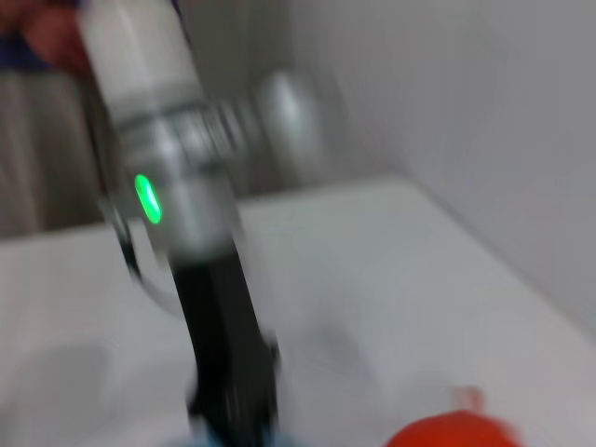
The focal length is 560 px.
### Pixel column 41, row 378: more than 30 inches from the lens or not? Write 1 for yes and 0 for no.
0

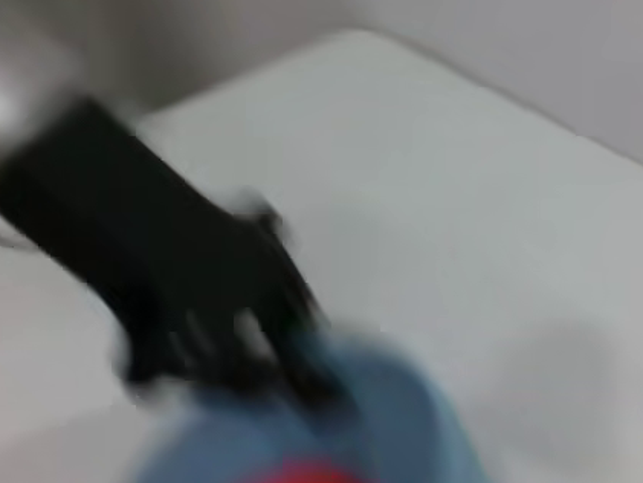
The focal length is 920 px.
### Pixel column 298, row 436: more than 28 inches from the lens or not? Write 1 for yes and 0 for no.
0

